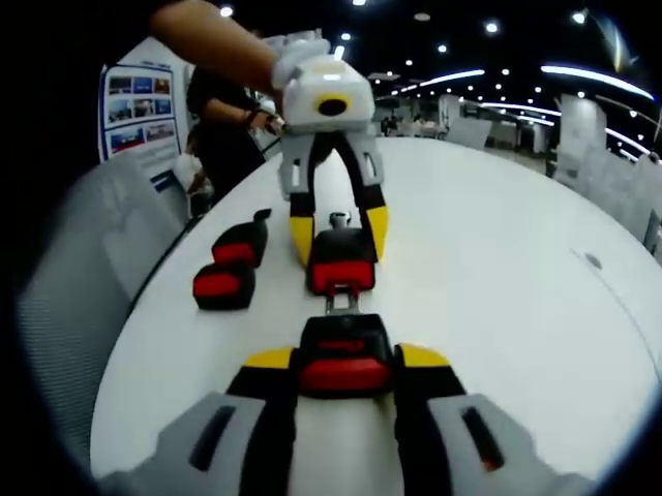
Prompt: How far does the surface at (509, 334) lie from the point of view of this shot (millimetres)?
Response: 118

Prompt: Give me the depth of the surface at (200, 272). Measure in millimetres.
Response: 160

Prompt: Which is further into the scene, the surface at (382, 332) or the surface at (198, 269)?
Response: surface at (198, 269)

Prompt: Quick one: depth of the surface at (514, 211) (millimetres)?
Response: 295

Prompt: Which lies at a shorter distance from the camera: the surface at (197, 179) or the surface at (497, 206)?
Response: surface at (497, 206)

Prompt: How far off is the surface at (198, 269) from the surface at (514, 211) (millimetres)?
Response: 498

